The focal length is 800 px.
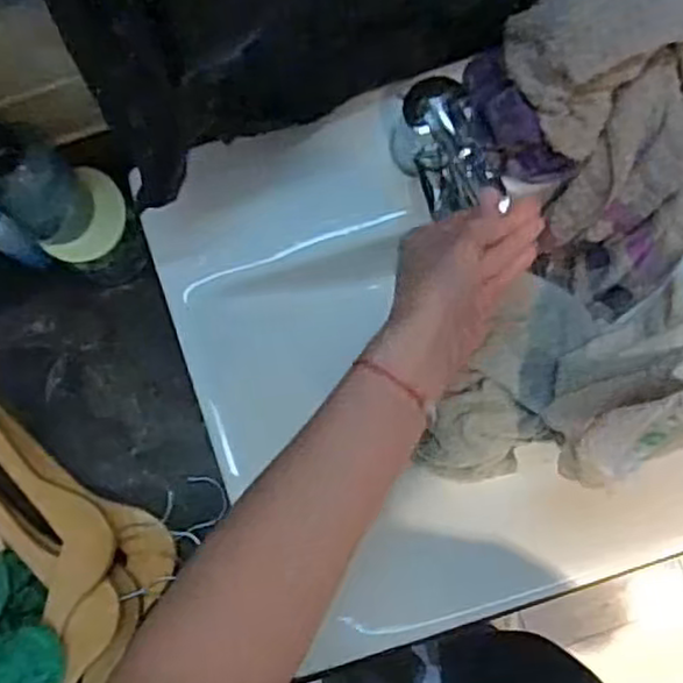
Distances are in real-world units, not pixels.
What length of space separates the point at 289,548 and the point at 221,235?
1.048 ft

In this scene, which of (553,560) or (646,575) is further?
(646,575)

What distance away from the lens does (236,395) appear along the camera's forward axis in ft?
2.070

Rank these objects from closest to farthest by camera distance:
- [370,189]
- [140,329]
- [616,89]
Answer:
[616,89] → [370,189] → [140,329]

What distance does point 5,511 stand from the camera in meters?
0.684

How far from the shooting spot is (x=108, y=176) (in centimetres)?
67.5

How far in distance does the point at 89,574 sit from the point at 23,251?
0.918 feet

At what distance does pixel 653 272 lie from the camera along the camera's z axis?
64.4 centimetres

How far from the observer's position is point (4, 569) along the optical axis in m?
0.679

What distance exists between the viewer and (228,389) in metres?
0.630

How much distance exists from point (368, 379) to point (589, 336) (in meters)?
0.292

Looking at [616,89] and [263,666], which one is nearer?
[263,666]

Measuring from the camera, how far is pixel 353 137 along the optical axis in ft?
2.113

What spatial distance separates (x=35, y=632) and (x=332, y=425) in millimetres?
401

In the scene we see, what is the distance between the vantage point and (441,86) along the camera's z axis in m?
0.565

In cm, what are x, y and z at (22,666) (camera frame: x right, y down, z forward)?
(-26.5, 27.0, 64.7)

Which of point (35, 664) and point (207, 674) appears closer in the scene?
point (207, 674)

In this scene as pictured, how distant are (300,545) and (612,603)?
1.087 meters

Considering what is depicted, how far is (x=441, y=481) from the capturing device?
650 mm

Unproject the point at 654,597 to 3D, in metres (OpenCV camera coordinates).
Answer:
(0.531, 0.432, 1.284)

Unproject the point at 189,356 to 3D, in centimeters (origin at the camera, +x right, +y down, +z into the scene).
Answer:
(-11.8, 1.3, 62.6)

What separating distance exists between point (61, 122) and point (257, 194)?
0.486 feet

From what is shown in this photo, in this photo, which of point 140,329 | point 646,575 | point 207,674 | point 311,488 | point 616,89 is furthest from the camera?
point 646,575
